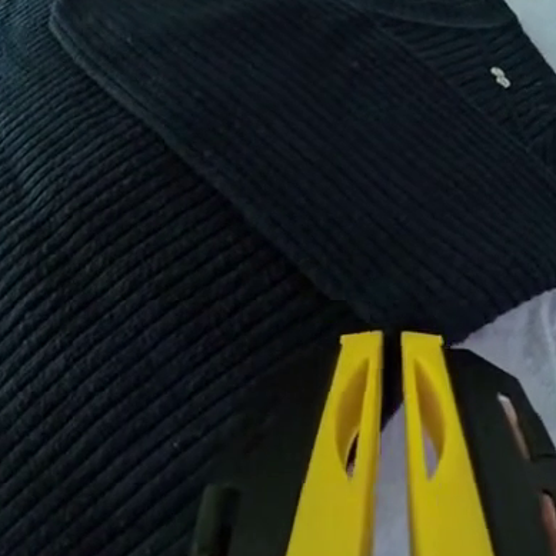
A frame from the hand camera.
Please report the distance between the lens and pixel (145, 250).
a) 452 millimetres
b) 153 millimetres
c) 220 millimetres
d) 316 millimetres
c)
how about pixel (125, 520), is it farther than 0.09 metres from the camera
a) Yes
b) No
a)
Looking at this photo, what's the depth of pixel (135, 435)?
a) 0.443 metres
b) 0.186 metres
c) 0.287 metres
b)
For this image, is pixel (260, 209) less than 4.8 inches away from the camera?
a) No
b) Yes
a)
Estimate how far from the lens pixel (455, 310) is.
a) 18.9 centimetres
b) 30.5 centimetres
a)
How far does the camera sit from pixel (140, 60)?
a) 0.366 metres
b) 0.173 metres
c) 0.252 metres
c)
